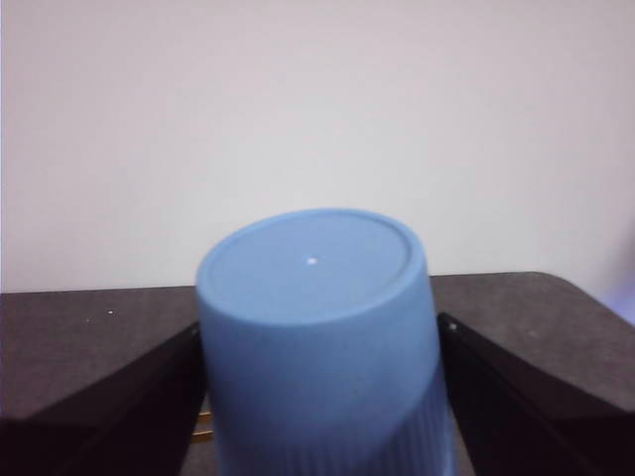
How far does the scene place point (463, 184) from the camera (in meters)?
0.707

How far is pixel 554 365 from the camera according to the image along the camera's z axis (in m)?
0.612

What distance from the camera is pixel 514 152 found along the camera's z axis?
69.8 cm

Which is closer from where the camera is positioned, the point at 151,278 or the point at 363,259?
the point at 363,259

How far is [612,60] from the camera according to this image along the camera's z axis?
0.665 metres

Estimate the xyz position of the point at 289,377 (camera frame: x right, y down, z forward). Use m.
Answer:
(-0.007, 0.029, 0.093)

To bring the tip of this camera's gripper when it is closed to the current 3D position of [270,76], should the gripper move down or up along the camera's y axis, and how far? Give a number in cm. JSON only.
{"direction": "up", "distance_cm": 23.3}

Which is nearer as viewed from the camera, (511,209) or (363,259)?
(363,259)

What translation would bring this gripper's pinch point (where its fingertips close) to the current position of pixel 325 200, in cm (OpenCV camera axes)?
(0.2, -8.3, 53.8)

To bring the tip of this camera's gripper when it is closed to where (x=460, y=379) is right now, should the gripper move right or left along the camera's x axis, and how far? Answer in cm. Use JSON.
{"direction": "right", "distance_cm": 3.4}

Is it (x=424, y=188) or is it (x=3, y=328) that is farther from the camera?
(x=424, y=188)

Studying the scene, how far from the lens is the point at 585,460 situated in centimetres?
7.0

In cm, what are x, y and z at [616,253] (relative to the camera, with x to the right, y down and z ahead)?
(54.1, 2.8, 84.0)

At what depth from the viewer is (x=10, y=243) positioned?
598 mm

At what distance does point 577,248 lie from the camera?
0.813 meters

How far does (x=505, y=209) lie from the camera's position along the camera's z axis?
744 millimetres

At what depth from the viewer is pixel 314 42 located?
1.864 ft

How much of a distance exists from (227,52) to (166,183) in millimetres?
190

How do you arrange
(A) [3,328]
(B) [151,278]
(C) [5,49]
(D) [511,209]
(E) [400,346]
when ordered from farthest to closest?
(D) [511,209], (B) [151,278], (A) [3,328], (C) [5,49], (E) [400,346]

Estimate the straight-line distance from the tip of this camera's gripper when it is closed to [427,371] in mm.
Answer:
35

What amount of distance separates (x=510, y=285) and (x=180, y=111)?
614 millimetres

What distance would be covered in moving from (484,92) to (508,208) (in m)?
0.202

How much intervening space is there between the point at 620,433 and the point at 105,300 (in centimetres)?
68.8

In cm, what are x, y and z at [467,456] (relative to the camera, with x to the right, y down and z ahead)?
(14.7, 22.5, 46.7)

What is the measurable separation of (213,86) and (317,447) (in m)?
0.545

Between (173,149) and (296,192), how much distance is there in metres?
0.176

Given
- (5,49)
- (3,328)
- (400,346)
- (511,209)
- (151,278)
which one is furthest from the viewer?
(511,209)
